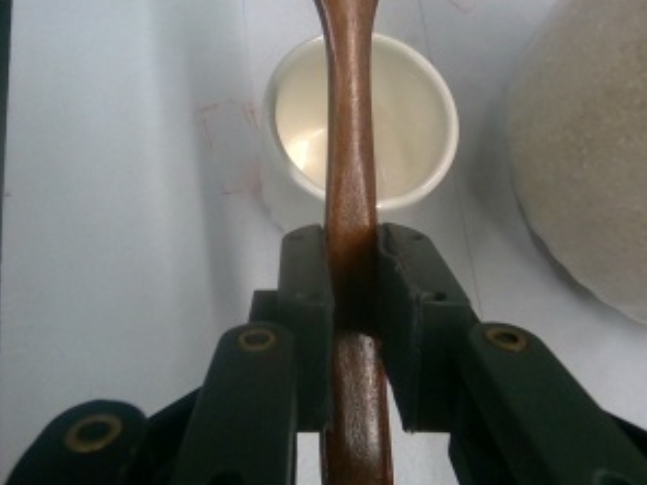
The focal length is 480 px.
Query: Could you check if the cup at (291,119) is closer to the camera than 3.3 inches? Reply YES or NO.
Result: NO
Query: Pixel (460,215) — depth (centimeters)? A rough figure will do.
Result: 22 centimeters, roughly.
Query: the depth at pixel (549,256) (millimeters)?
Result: Around 224 millimeters.
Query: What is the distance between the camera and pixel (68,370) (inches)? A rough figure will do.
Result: Estimated at 7 inches.
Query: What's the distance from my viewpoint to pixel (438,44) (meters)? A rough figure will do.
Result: It's roughly 0.24 meters from the lens.
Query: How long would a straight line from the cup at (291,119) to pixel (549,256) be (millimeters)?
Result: Approximately 142 millimeters.
